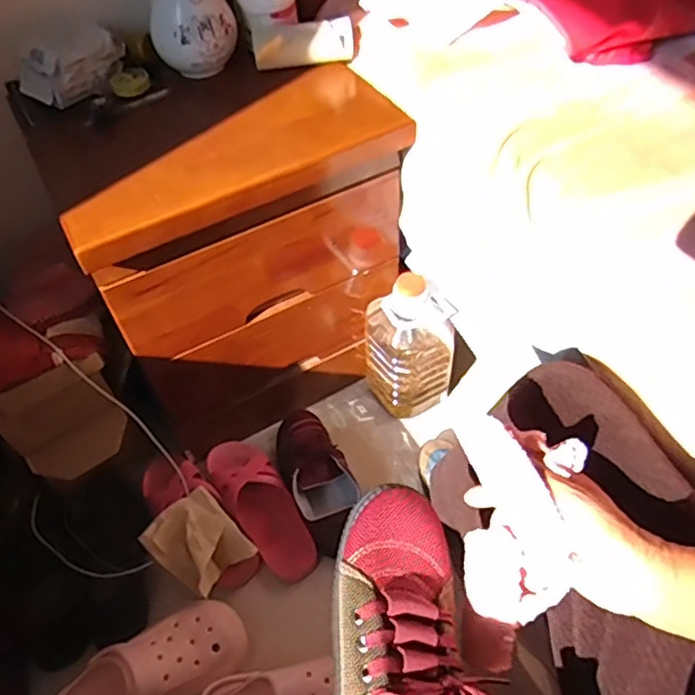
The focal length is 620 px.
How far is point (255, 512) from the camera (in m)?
0.951
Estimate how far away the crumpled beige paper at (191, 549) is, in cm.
89.3
